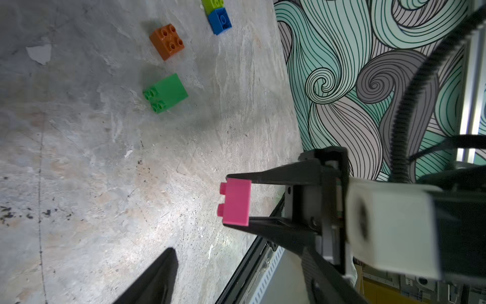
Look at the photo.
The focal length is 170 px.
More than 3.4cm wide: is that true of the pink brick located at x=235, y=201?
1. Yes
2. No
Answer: 2.
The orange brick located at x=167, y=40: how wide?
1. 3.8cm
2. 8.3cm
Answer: 1.
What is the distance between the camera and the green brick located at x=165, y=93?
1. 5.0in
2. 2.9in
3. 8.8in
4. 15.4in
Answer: 3.
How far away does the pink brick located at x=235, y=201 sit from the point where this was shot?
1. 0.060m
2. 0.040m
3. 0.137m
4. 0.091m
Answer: 3.
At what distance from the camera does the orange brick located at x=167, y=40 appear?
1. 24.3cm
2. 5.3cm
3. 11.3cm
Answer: 1.
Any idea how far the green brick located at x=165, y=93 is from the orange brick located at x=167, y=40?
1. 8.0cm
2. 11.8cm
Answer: 1.
